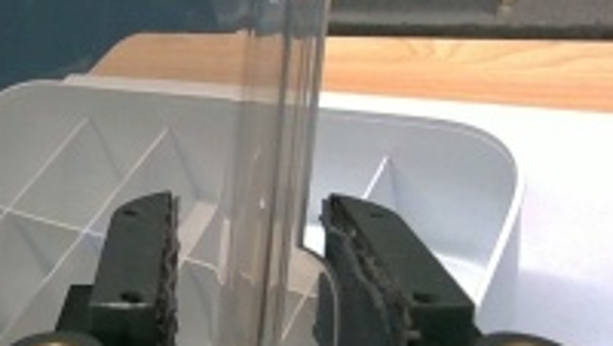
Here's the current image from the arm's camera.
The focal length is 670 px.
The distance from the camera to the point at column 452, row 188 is 0.286 m.
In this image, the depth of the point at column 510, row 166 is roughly 0.248 m.
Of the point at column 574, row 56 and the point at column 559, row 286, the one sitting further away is the point at column 574, row 56.
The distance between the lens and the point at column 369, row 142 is 0.294 m.
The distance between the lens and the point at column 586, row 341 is 0.275 m.
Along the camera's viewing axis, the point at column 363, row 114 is 0.289 m out.
